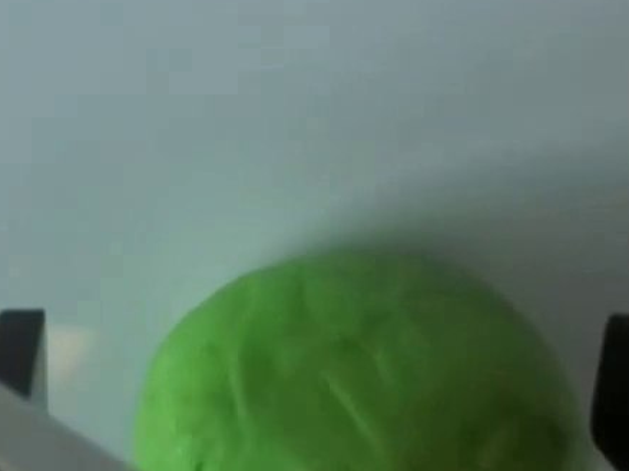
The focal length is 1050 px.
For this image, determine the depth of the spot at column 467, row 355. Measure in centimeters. 16.3 cm
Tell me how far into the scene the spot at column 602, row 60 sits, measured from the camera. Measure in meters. 0.185 m
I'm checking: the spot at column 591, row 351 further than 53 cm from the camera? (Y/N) N
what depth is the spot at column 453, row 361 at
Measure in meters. 0.161 m
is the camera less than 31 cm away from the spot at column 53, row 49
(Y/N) Y
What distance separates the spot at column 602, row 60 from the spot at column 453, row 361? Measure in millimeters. 60 mm
